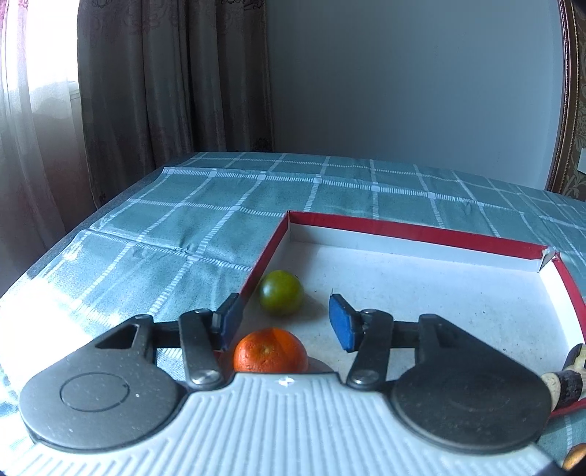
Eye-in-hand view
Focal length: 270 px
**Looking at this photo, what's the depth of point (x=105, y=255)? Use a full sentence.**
The distance from the camera to point (x=105, y=255) is 27 centimeters.

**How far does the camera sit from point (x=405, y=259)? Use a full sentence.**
The depth of point (x=405, y=259) is 25 centimeters.

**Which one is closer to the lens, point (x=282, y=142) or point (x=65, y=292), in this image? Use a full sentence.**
Between point (x=282, y=142) and point (x=65, y=292), the lens is nearest to point (x=65, y=292).

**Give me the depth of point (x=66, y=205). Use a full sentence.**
Looking through the camera, point (x=66, y=205) is about 55 centimeters away.

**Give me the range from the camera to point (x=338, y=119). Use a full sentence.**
Point (x=338, y=119) has a depth from the camera of 108 centimeters.

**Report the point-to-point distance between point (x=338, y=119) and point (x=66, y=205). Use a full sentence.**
The straight-line distance between point (x=338, y=119) and point (x=66, y=205) is 104 centimeters.

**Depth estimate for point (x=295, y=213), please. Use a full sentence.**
Relative to the camera, point (x=295, y=213) sits at a depth of 27 centimeters.

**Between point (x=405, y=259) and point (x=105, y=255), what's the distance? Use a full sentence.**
The distance of point (x=405, y=259) from point (x=105, y=255) is about 33 centimeters.

